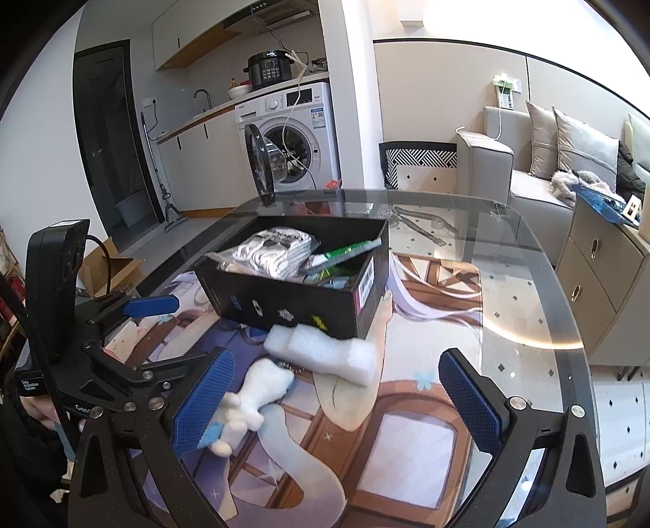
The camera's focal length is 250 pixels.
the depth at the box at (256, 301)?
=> ~8.6 inches.
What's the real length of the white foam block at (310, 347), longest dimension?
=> ~3.3 inches.
